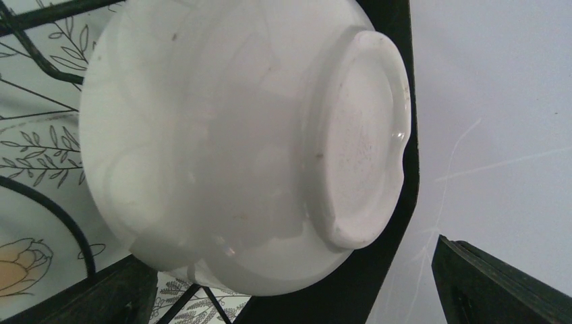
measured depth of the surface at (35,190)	8.6 cm
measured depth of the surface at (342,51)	6.6 cm
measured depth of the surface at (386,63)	8.1 cm
